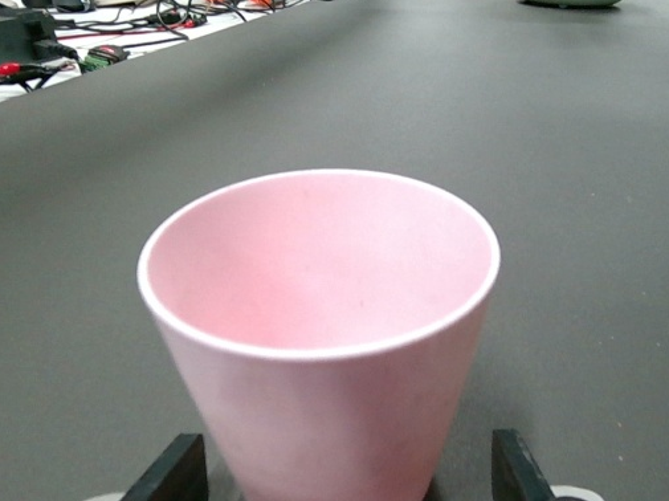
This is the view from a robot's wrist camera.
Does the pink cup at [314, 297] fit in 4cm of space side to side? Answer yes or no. No
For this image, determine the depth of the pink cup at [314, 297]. Roughly 15.3cm
